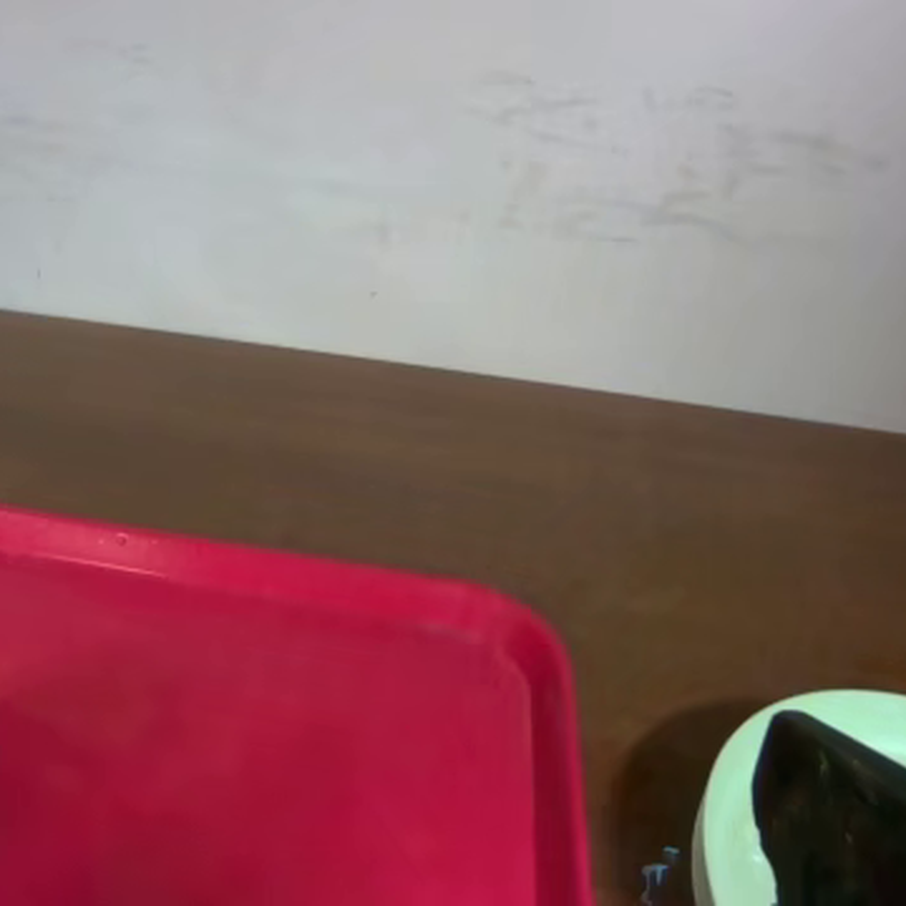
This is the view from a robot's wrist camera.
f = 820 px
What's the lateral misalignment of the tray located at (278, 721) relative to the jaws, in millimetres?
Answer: Left 33 mm.
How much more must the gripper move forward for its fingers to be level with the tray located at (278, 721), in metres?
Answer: 0.169 m.
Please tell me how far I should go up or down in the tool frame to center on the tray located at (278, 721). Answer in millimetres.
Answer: Down 153 mm.
